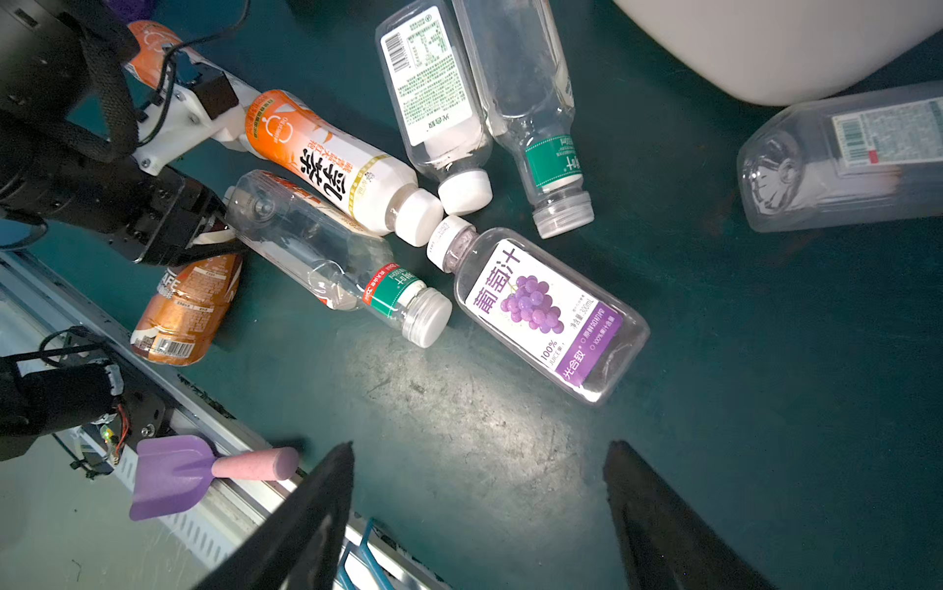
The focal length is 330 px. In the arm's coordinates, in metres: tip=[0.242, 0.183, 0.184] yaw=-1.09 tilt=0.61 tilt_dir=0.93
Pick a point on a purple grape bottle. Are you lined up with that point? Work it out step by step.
Purple grape bottle: pixel (545, 311)
Spot straight below the gripper: (528, 367)
Gap right in the picture: about 0.012 m
Gap up in the picture: about 0.034 m
Picture right, in the arm's axes = (cos(yaw), sin(yaw)) = (cos(-1.09), sin(-1.09)) = (0.462, -0.887)
Picture up, in the arm's axes = (-sin(yaw), cos(yaw)) = (0.887, 0.462)
Move = gap right * picture right + gap up * picture up = 0.012 * (0.462, -0.887) + 0.034 * (0.887, 0.462) = (0.036, 0.005) m
Goal = tip + move = (0.242, 0.183) + (0.036, 0.005) = (0.278, 0.188) m
Distance to move = sqrt(0.036^2 + 0.005^2) = 0.036 m
Lined up (within 0.02 m)? 0.036 >= 0.02, so no
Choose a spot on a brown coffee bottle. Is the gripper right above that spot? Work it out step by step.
Brown coffee bottle: pixel (187, 311)
Spot straight below the gripper: (528, 367)
Gap right in the picture: about -0.305 m
Gap up in the picture: about 0.031 m
Picture right, in the arm's axes = (cos(yaw), sin(yaw)) = (cos(-1.09), sin(-1.09)) = (0.462, -0.887)
Picture up, in the arm's axes = (-sin(yaw), cos(yaw)) = (0.887, 0.462)
Move = gap right * picture right + gap up * picture up = -0.305 * (0.462, -0.887) + 0.031 * (0.887, 0.462) = (-0.113, 0.285) m
Goal = tip + move = (0.242, 0.183) + (-0.113, 0.285) = (0.129, 0.468) m
Distance to move = sqrt((-0.113)^2 + 0.285^2) = 0.307 m
Lined up (within 0.02 m)? 0.307 >= 0.02, so no
